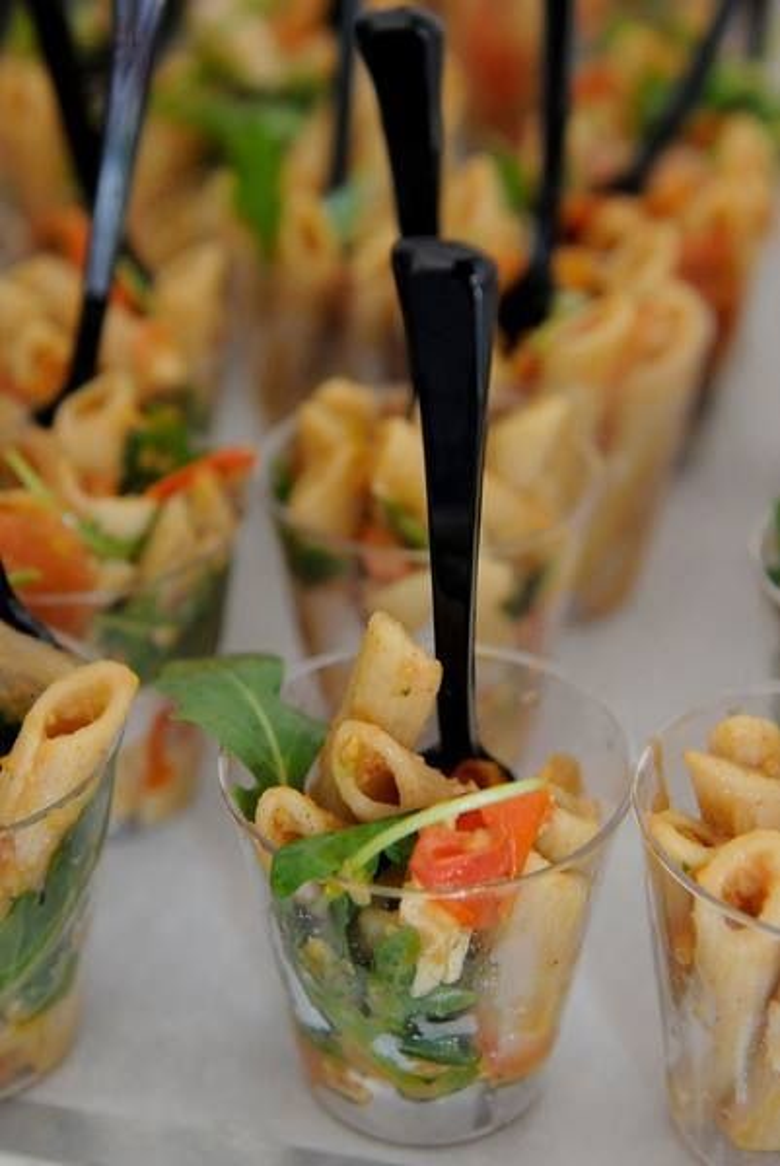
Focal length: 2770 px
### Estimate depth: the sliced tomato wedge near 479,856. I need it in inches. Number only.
18.0

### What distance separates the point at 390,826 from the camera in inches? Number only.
17.9

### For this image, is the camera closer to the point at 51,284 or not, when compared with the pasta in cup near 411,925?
No.

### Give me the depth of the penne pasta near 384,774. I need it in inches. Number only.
18.6

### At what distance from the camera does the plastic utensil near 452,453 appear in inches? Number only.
18.0

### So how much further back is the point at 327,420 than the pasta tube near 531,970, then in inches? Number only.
5.2

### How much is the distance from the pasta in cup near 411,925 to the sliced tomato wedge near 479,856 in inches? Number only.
0.7

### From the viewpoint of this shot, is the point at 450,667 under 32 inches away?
Yes.

